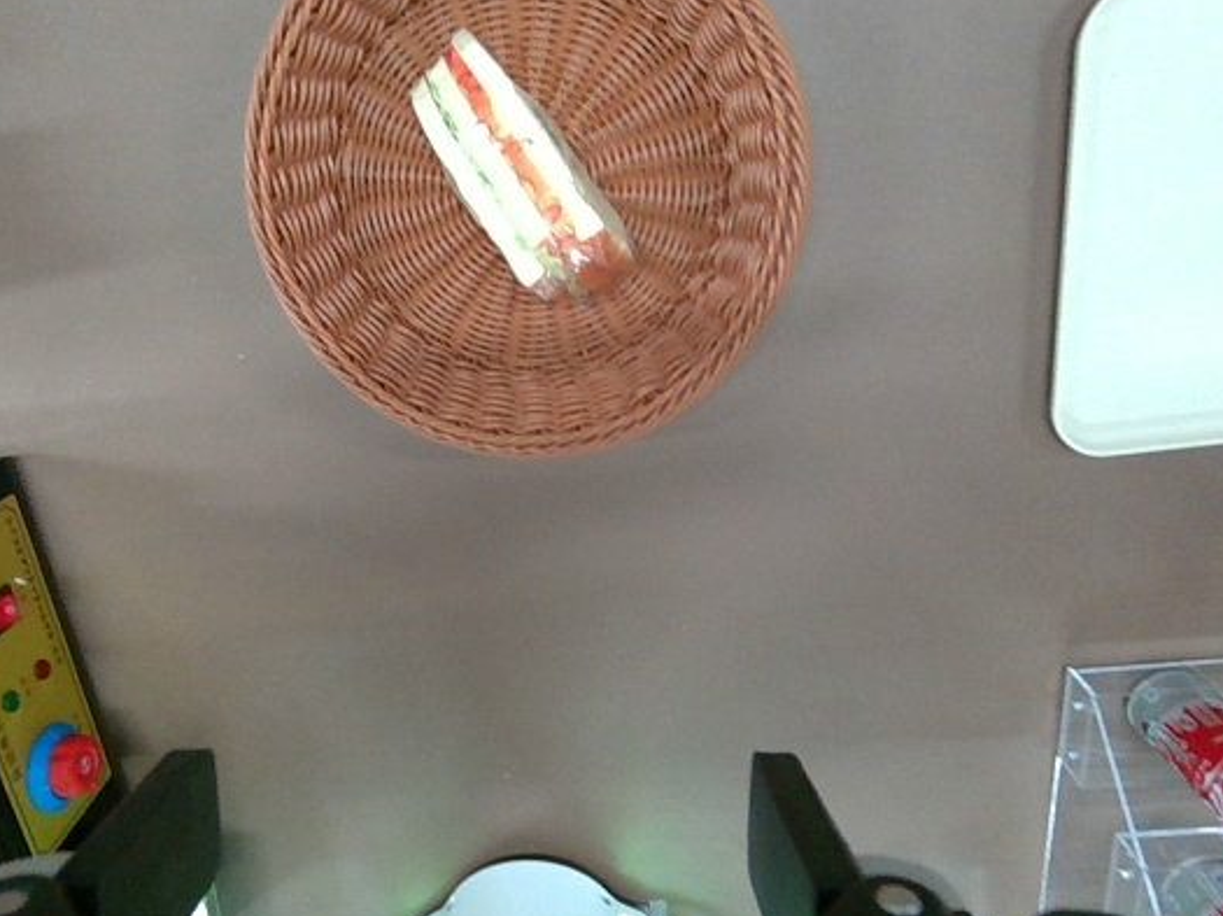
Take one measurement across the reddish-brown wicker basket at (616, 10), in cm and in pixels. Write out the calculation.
Actual size ≈ 29.0 cm
Edges: (248, 180), (807, 180)
Size in pixels = 807 - 248 = 559 px
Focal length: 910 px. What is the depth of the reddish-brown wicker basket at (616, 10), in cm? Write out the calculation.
Distance from the camera = focal length · actual size / size in pixels = 910 · 29.0 / 559 = 47.2 cm
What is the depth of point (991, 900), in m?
0.703
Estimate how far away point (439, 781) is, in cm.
68.6
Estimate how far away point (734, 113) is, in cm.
47.5
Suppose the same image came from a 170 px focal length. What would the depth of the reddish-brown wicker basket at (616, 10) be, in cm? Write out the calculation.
Distance from the camera = focal length · actual size / size in pixels = 170 · 29.0 / 559 = 8.8 cm
